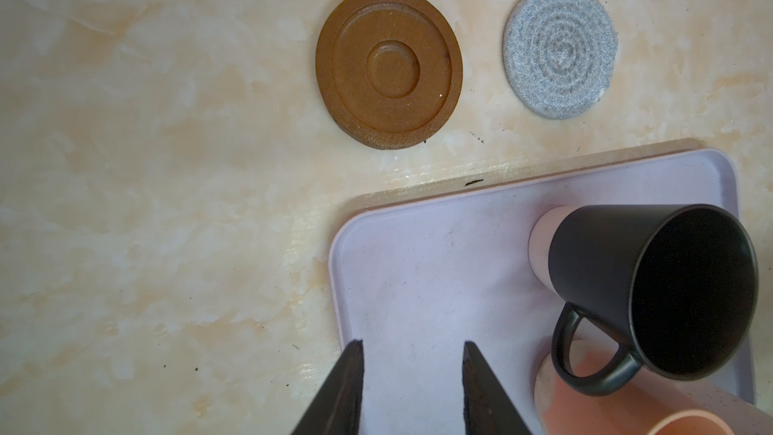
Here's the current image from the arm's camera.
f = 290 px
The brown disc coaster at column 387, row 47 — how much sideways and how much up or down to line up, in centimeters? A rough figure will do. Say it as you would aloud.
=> two centimetres left, eight centimetres up
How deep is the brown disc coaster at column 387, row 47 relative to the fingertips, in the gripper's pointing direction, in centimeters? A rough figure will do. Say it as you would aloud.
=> eighteen centimetres
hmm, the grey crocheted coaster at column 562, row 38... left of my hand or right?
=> right
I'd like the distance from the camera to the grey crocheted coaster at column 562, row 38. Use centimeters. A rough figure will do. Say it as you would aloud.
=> twenty-five centimetres
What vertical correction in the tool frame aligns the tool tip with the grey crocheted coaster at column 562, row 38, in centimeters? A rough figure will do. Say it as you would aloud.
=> eight centimetres up
